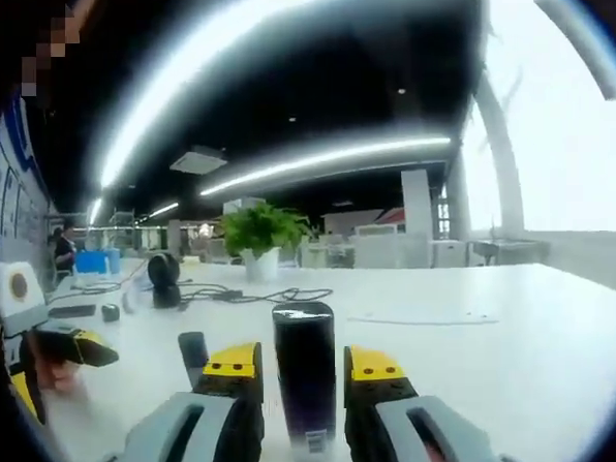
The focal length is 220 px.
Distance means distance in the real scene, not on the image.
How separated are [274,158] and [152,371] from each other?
13.906ft

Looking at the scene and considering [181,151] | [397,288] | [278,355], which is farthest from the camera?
[181,151]

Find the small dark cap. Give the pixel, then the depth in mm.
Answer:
(191,350), 143 mm

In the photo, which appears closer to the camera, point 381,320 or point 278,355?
point 278,355

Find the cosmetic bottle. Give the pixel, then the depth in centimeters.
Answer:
(304, 391), 8.5 centimeters

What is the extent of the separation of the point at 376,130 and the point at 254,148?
211.1 centimetres

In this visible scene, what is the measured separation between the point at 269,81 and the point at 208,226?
148.91 inches

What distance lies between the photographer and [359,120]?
9.670 ft

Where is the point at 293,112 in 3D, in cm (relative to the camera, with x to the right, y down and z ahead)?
(-21.1, -164.4, 269.9)

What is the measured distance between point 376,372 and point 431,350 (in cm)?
22.8

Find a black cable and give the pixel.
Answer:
[237, 295]

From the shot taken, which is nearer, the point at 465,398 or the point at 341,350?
the point at 465,398

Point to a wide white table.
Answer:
[507,328]

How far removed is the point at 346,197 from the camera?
524.2cm

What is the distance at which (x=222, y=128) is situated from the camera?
2.864 m

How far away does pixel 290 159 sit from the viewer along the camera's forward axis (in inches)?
161.07

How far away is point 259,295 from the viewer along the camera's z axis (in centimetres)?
60.9

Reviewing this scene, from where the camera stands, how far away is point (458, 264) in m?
2.032

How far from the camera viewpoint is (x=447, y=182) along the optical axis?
4.555 meters

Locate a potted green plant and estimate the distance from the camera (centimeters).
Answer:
(258, 234), 78.5 centimeters

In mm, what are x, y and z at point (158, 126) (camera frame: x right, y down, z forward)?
(-2156, -1539, 2350)

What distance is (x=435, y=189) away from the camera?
184.22 inches
